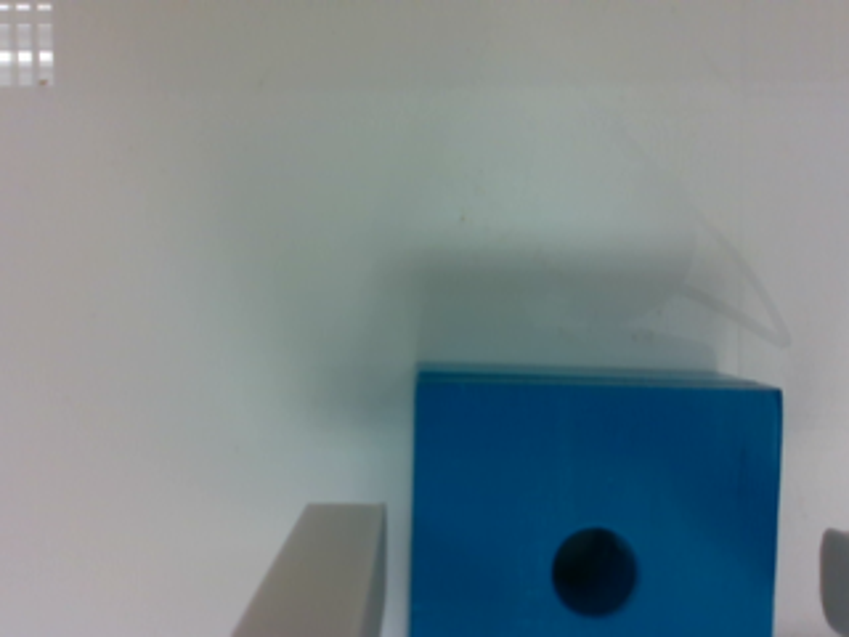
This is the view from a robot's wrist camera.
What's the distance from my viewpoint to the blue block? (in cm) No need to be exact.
15 cm
